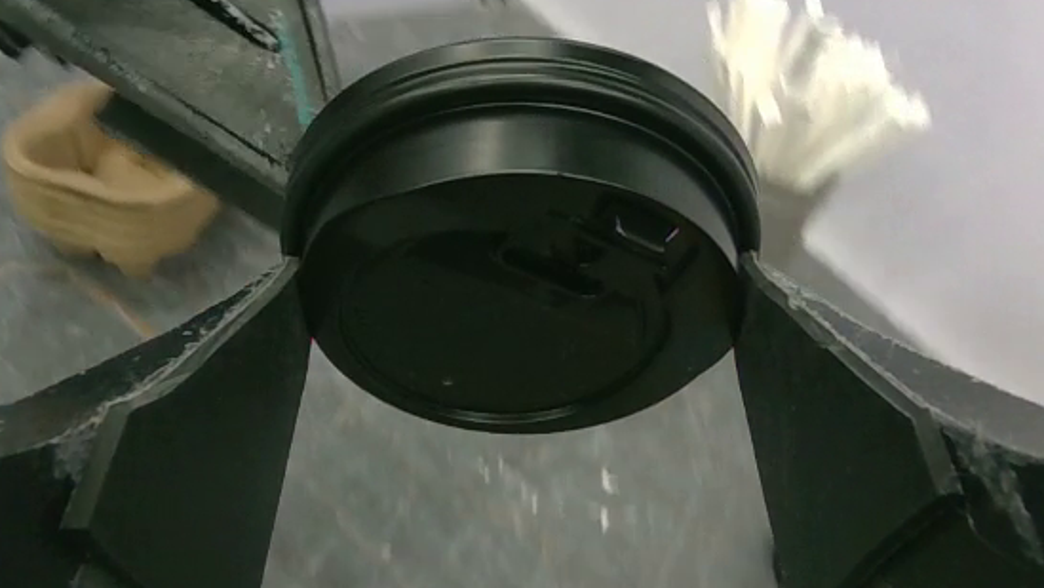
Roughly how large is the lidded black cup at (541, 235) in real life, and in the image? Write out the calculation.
Physical size ≈ 8.2 cm
Opposite edges: (284, 235), (757, 235)
Size in pixels = 757 - 284 = 473 px
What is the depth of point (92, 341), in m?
0.453
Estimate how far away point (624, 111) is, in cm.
12.7
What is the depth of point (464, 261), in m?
0.134
